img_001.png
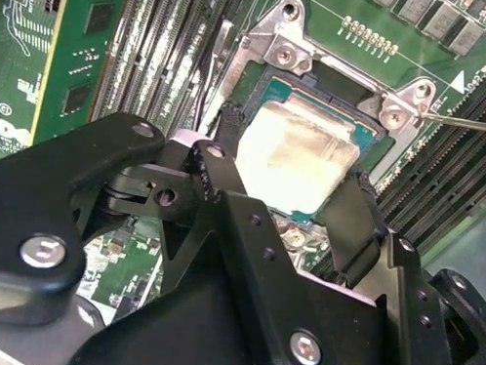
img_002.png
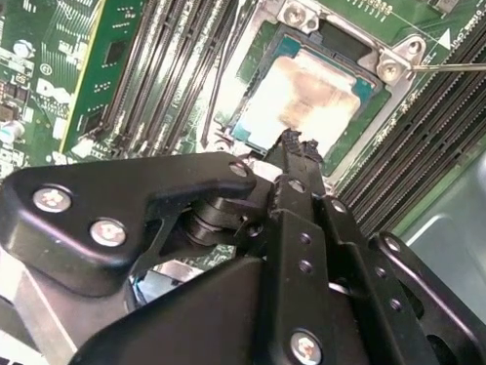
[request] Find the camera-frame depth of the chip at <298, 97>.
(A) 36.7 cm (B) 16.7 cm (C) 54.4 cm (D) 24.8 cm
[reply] (B)
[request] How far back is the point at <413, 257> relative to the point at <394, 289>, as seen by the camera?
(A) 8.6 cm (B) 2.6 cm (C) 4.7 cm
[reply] (B)
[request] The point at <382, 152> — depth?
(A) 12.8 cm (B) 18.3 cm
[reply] (B)
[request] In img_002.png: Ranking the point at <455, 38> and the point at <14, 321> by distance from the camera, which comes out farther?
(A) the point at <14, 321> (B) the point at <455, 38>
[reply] (B)
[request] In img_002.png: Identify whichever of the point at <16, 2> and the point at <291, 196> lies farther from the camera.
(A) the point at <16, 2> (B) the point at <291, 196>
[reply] (A)
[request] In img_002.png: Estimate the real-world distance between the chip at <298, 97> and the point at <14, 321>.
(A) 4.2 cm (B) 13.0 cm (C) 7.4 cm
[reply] (B)
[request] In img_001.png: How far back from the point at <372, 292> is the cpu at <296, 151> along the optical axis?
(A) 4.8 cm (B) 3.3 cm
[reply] (A)
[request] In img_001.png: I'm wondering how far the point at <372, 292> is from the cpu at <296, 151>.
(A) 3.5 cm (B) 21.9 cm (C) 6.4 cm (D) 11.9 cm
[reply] (C)
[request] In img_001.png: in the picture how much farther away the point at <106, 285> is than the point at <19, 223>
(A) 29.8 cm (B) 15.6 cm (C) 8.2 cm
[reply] (B)
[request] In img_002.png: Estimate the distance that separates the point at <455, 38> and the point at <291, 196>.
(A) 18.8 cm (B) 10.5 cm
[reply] (B)
